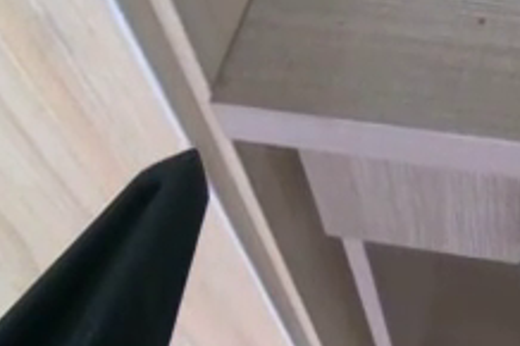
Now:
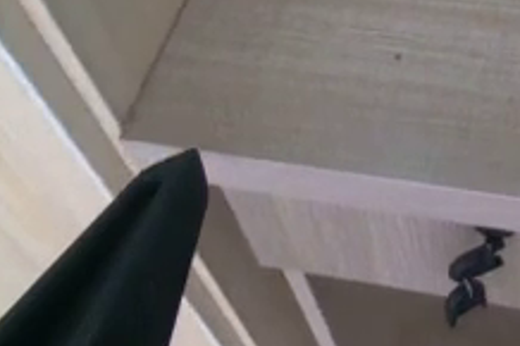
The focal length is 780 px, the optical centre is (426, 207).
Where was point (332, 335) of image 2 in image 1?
[383, 309]
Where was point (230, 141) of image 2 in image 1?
[317, 103]
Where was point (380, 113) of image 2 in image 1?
[467, 75]
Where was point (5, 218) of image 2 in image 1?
[84, 186]
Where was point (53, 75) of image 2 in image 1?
[155, 35]
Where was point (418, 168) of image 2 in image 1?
[510, 127]
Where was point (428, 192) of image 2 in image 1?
out of view
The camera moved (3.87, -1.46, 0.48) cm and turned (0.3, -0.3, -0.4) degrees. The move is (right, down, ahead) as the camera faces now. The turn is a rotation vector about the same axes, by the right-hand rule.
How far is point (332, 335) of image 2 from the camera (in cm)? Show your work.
Same point in image 1: (383, 309)
Lens distortion: small
Without the rotation = (383, 309) rotated by (-0.3, 0.3, 0.4) degrees = (386, 313)
Disparity in x = 386 - 332 = 54 px
Pixels from centre = 386 - 426 = -40 px
Depth = (focal length * move right - pixels from centre * move ahead) / disparity = (780 * 3.87 - (-40) * 0.48) / 54 = (3018.6 - (-19.2)) / 54 = 3037.8 / 54 = 56.3 cm
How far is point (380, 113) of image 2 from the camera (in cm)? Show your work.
Same point in image 1: (467, 75)
Lens distortion: small
Without the rotation = (467, 75) rotated by (-0.3, 0.3, 0.4) degrees = (472, 79)
Disparity in x = 472 - 380 = 92 px
Pixels from centre = 472 - 426 = 46 px
Depth = (focal length * move right - pixels from centre * move ahead) / disparity = (780 * 3.87 - 46 * 0.48) / 92 = (3018.6 - 22.08) / 92 = 2996.52 / 92 = 32.6 cm
